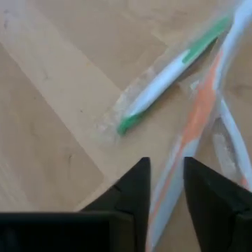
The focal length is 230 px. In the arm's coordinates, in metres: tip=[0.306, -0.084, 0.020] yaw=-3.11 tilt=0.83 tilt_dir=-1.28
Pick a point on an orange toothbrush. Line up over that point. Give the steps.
Orange toothbrush: at (194, 115)
Where the gripper would land: (173, 175)
Gap right in the image ≈ 0.015 m
Gap up in the image ≈ 0.037 m
Image right, in the arm's axes = (cos(yaw), sin(yaw)) = (cos(-3.11), sin(-3.11)) = (-1.000, -0.032)
Image up, in the arm's axes = (-sin(yaw), cos(yaw)) = (0.032, -1.000)
Move = gap right × image right + gap up × image up = 0.015 × (-1.000, -0.032) + 0.037 × (0.032, -1.000) = (-0.014, -0.037) m
New position = tip + move = (0.306, -0.084) + (-0.014, -0.037) = (0.292, -0.121) m
Distance to move = √((-0.014)² + (-0.037)²) = 0.040 m
Already lined up (within 0.02 m)? 0.040 ≥ 0.02, so no
